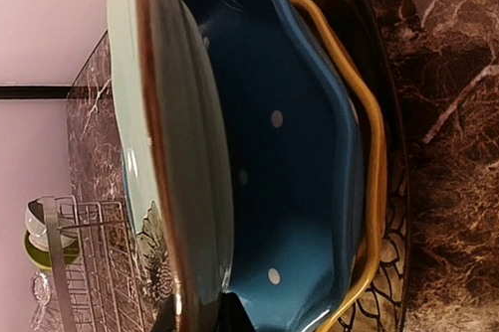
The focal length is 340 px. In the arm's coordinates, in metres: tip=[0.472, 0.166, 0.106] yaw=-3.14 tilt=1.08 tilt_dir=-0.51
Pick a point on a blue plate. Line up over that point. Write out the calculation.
Blue plate: at (294, 139)
Spot straight below the gripper: (292, 277)
Gap right in the image ≈ -0.002 m
Gap up in the image ≈ 0.050 m
Image right, in the arm's axes = (cos(yaw), sin(yaw)) = (cos(-3.14), sin(-3.14)) = (-1.000, -0.002)
Image up, in the arm's axes = (-sin(yaw), cos(yaw)) = (0.002, -1.000)
Move = gap right × image right + gap up × image up = -0.002 × (-1.000, -0.002) + 0.050 × (0.002, -1.000) = (0.002, -0.050) m
New position = tip + move = (0.472, 0.166) + (0.002, -0.050) = (0.474, 0.116) m
Length of the move = √(0.002² + (-0.050)²) = 0.050 m
Lined up to begin with (within 0.02 m)? 0.050 ≥ 0.02, so no
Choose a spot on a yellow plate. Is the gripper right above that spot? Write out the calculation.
Yellow plate: at (367, 263)
Spot straight below the gripper: (292, 277)
Gap right in the image ≈ 0.026 m
Gap up in the image ≈ 0.011 m
Image right, in the arm's axes = (cos(yaw), sin(yaw)) = (cos(-3.14), sin(-3.14)) = (-1.000, -0.002)
Image up, in the arm's axes = (-sin(yaw), cos(yaw)) = (0.002, -1.000)
Move = gap right × image right + gap up × image up = 0.026 × (-1.000, -0.002) + 0.011 × (0.002, -1.000) = (-0.026, -0.011) m
New position = tip + move = (0.472, 0.166) + (-0.026, -0.011) = (0.446, 0.155) m
Length of the move = √((-0.026)² + (-0.011)²) = 0.028 m
Lined up (within 0.02 m)? 0.028 ≥ 0.02, so no
